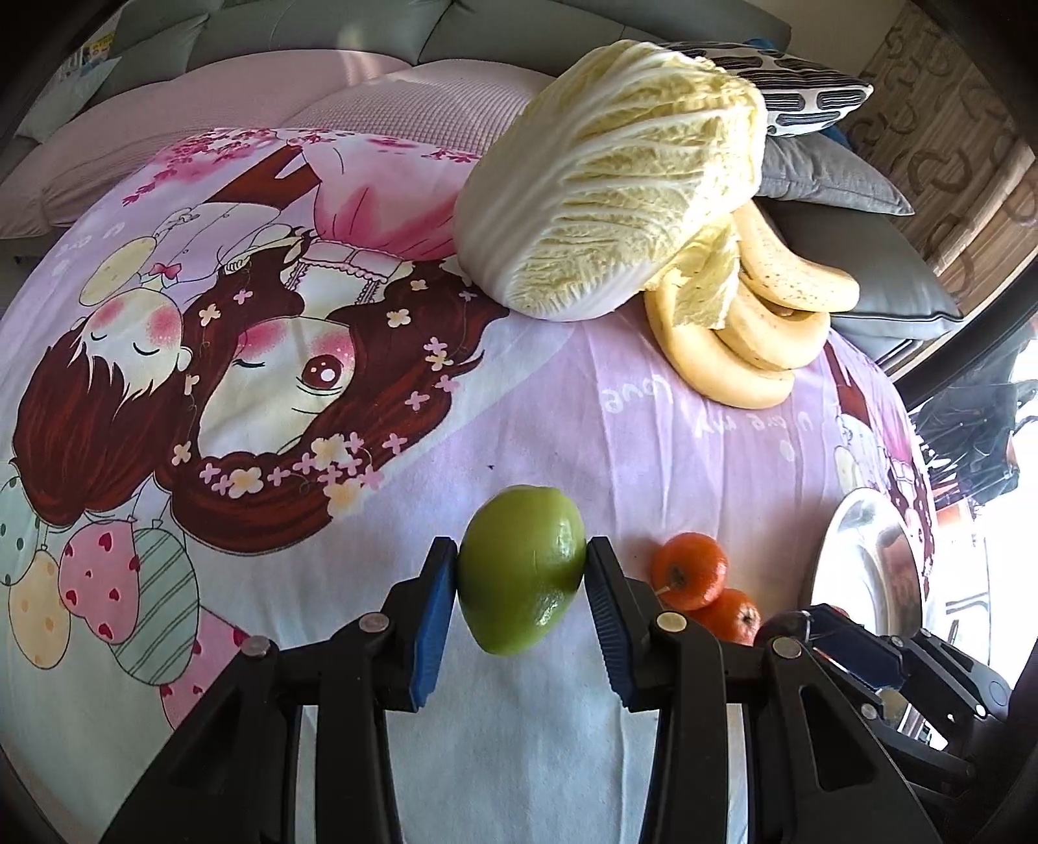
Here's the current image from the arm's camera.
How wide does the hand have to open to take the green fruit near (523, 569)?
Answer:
3.7 centimetres.
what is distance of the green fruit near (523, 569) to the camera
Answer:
10.5 centimetres.
